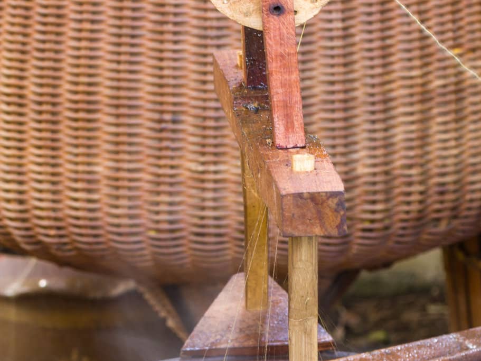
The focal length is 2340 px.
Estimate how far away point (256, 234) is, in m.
1.593
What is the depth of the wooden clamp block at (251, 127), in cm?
132.7
